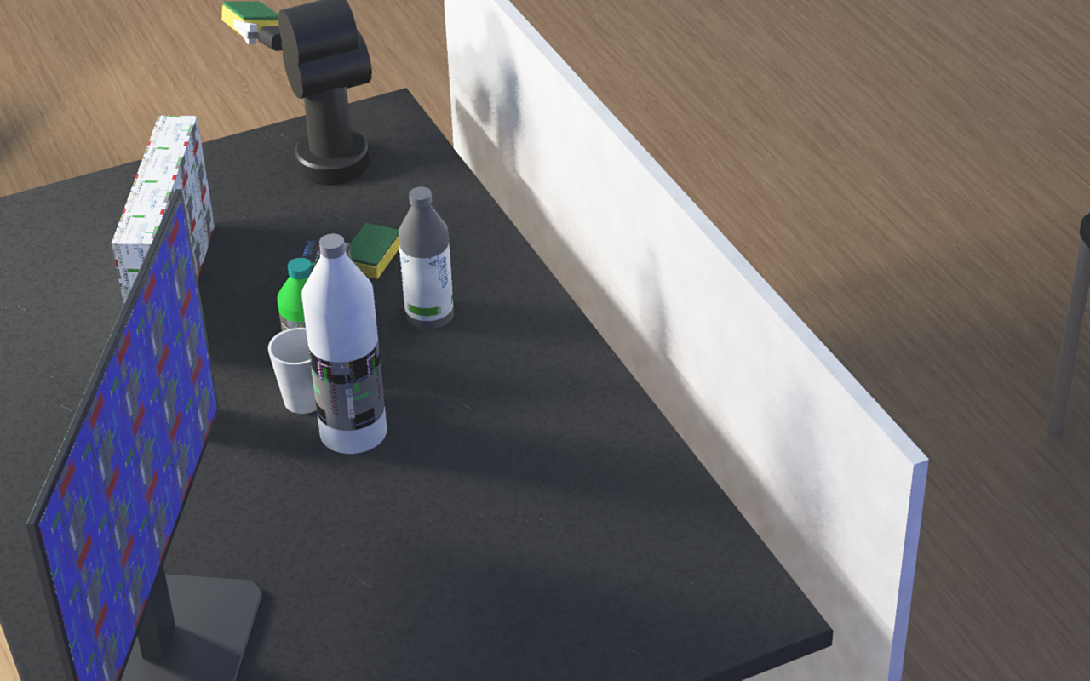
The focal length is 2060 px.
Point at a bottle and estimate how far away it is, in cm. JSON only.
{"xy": [344, 351], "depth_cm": 256.8}
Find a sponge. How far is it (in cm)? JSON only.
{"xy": [249, 14], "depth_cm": 334.3}
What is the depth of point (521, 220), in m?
3.270
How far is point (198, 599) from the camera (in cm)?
246.9
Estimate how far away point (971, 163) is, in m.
4.275
